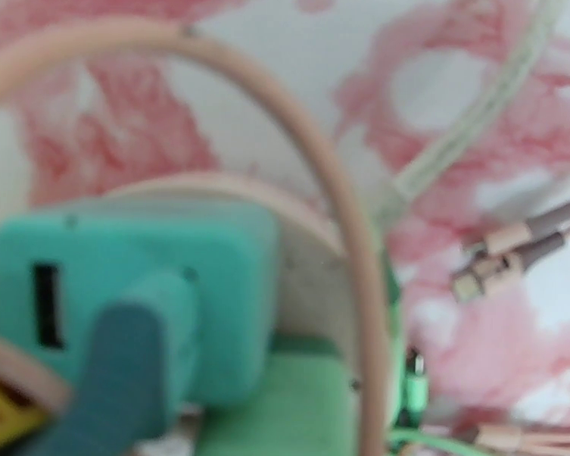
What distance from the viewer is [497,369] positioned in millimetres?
155

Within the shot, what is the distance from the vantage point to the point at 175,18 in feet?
0.413

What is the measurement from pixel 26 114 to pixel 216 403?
0.107m

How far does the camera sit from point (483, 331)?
0.151m

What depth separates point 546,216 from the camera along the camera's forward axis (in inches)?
5.55

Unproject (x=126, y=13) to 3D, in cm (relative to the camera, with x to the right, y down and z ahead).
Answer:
(-4.3, -5.9, 12.4)

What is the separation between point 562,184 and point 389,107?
6.3 cm

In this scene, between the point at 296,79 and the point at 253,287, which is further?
the point at 296,79

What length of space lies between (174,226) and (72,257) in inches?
0.57

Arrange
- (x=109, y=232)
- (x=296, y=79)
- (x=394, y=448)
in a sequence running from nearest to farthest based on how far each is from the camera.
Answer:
(x=109, y=232) → (x=296, y=79) → (x=394, y=448)

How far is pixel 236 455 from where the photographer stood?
0.059 m

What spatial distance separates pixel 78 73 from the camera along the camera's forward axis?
0.417 feet

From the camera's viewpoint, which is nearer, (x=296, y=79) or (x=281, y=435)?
(x=281, y=435)

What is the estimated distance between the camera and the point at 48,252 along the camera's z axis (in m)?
0.062

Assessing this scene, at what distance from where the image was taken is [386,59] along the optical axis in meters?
0.131

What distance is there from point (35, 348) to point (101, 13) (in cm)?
9.8

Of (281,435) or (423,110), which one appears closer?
(281,435)

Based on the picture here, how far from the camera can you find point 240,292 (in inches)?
2.43

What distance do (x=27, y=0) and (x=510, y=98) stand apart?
143 millimetres

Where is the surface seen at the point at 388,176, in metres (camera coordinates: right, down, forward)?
(0.029, -0.015, 0.138)

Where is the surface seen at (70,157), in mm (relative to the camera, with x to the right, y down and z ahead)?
(-60, -20, 132)

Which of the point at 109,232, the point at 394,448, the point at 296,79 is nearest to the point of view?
the point at 109,232

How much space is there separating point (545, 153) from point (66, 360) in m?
0.140
